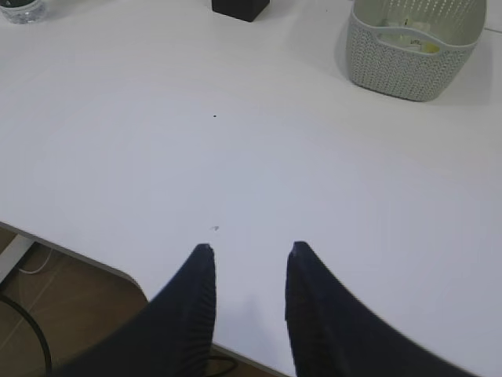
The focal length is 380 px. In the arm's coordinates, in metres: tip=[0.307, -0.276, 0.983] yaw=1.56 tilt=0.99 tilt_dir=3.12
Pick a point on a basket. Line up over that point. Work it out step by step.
Basket: pixel (409, 46)
Where the gripper would land: (239, 353)
Gap right in the image ~ 0.192 m
Gap up in the image ~ 0.312 m
Image right, in the arm's axes = (cos(yaw), sin(yaw)) = (cos(1.56), sin(1.56)) = (0.011, 1.000)
Image up, in the arm's axes = (-sin(yaw), cos(yaw)) = (-1.000, 0.011)
Move = gap right * image right + gap up * image up = 0.192 * (0.011, 1.000) + 0.312 * (-1.000, 0.011) = (-0.310, 0.195) m
New position = tip + move = (0.307, -0.276) + (-0.310, 0.195) = (-0.003, -0.081) m
Length of the move = sqrt((-0.310)**2 + 0.195**2) = 0.366 m
Lined up before moving (within 0.02 m)? 0.366 >= 0.02, so no
